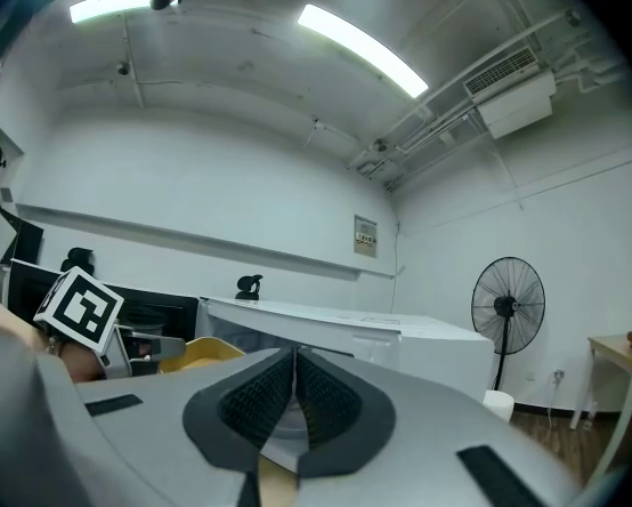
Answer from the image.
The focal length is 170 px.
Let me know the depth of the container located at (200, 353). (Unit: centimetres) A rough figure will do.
around 24cm
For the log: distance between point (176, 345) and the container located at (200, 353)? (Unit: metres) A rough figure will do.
around 0.07m
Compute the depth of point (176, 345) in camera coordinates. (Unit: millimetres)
around 184mm
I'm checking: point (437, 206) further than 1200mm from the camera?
yes
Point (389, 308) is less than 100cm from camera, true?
no
